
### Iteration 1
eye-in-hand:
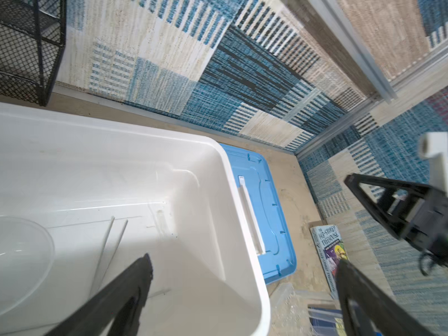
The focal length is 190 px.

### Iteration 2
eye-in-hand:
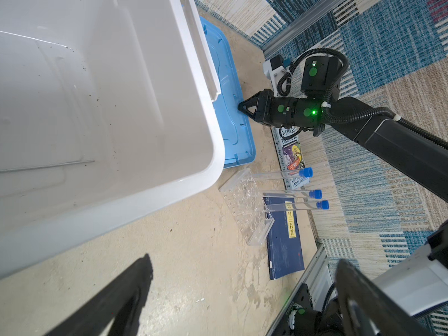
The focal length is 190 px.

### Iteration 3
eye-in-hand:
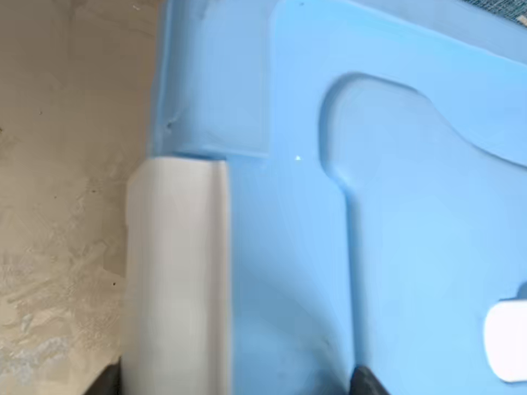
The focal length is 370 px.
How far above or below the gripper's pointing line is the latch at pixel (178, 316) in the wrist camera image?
About 2.8 cm up.
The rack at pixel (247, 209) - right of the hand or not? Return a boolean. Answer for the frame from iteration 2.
true
